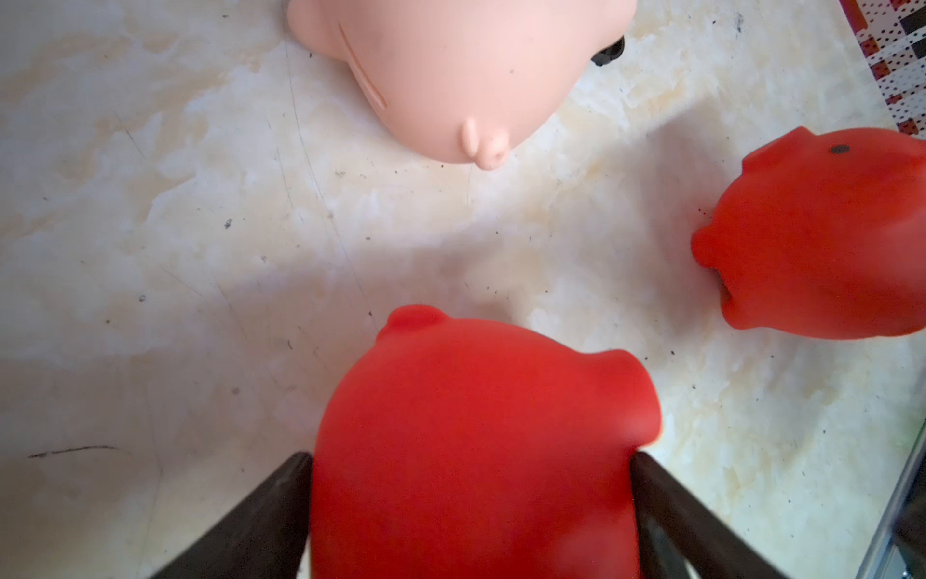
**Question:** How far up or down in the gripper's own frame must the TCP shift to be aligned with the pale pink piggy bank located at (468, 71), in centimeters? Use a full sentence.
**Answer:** The up/down move of the end effector in its own frame that lines it up with the pale pink piggy bank located at (468, 71) is 9.9 centimeters up.

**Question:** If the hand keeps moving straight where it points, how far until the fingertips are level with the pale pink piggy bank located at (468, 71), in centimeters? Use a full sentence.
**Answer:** Projected onto the approach axis, the distance from the fingertips to the pale pink piggy bank located at (468, 71) comes to 6.0 centimeters.

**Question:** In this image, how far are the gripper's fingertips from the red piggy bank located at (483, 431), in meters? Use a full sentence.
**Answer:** The red piggy bank located at (483, 431) sits 0.025 meters from the gripper's fingertips.

